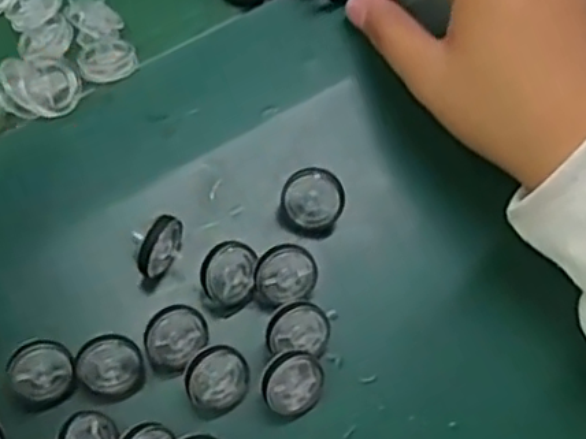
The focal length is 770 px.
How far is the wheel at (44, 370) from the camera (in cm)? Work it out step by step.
Endpoints: (6, 374), (75, 374)
True span ~ 2.6 cm
Span in the image = 75 - 6 = 69 px
Depth = focal length * true span / span in the image = 770 * 2.6 / 69 = 29.0 cm
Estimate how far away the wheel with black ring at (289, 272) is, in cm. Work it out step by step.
Endpoints: (285, 243), (285, 304)
True span ~ 2.4 cm
Span in the image = 304 - 243 = 61 px
Depth = focal length * true span / span in the image = 770 * 2.4 / 61 = 30.3 cm
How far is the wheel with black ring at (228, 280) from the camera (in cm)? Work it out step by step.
Endpoints: (228, 240), (228, 310)
True span ~ 2.8 cm
Span in the image = 310 - 240 = 70 px
Depth = focal length * true span / span in the image = 770 * 2.8 / 70 = 30.8 cm
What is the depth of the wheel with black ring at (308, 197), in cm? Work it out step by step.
Endpoints: (312, 166), (312, 236)
True span ~ 2.8 cm
Span in the image = 236 - 166 = 70 px
Depth = focal length * true span / span in the image = 770 * 2.8 / 70 = 30.8 cm
